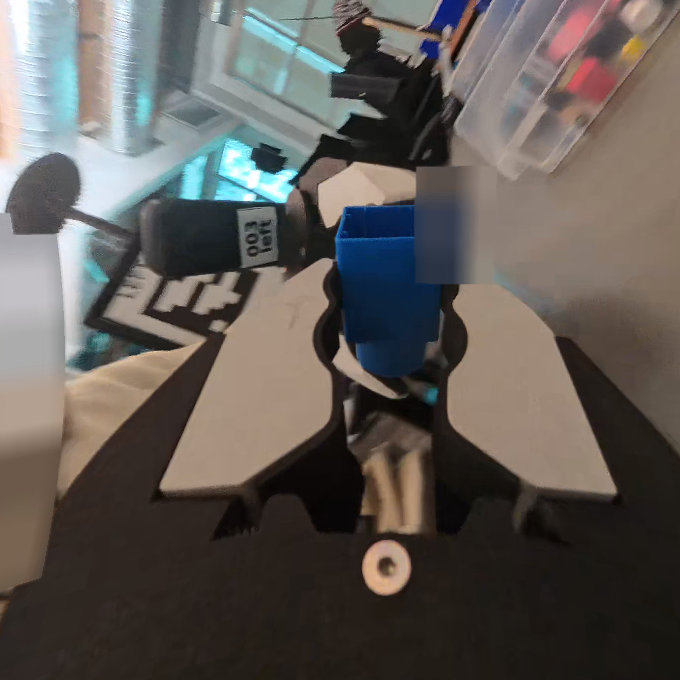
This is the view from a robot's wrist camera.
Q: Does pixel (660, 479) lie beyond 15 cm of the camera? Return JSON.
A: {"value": false}
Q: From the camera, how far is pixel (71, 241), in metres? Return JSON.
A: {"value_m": 3.090}
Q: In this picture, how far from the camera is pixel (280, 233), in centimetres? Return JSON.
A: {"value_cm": 27.8}
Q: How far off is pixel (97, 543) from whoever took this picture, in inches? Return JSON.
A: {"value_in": 2.5}
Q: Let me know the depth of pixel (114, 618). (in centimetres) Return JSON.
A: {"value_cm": 5.3}
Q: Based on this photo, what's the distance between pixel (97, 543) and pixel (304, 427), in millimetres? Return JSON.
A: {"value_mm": 32}
